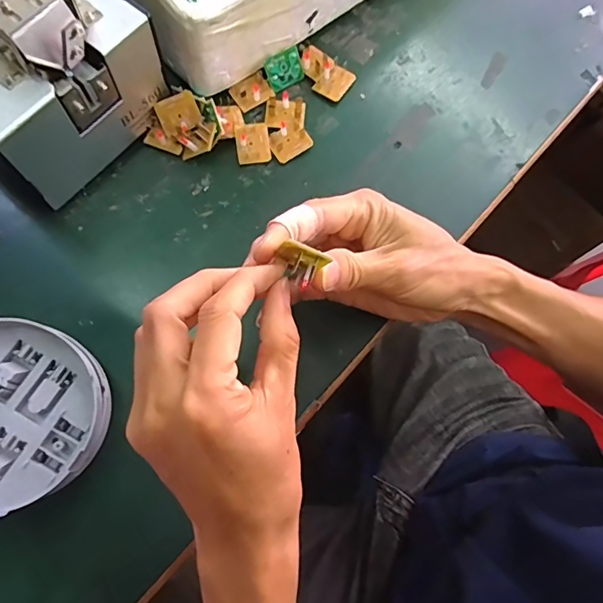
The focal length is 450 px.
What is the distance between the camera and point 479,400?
50.5cm

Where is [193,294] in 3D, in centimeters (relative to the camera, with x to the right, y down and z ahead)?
(-4.8, -0.3, 20.2)

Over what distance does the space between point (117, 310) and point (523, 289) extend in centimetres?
26.7

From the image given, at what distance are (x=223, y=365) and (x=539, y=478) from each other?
0.376m

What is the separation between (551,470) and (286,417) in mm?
343

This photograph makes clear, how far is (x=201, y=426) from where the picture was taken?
6.71 inches

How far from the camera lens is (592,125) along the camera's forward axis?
2.331ft

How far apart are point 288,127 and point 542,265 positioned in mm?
681

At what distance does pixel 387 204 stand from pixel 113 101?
19.3 centimetres

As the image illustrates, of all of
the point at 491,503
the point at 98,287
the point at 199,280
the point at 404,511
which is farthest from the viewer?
the point at 404,511

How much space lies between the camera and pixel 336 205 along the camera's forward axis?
244 mm

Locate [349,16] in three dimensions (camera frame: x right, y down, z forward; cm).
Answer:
(4.1, -24.0, 39.9)

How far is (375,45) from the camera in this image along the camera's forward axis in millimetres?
388

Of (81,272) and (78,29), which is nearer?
(78,29)

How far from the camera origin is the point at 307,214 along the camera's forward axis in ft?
0.756

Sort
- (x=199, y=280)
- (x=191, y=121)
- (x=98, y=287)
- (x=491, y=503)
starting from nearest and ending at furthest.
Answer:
1. (x=199, y=280)
2. (x=98, y=287)
3. (x=191, y=121)
4. (x=491, y=503)

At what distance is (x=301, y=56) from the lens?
1.221ft

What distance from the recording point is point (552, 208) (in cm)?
77.1

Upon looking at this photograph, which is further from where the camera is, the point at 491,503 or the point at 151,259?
the point at 491,503

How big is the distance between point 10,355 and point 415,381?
0.423 meters

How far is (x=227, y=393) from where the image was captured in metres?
0.178

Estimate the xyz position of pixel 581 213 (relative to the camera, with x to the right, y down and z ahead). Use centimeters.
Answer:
(44.6, -13.7, 73.5)
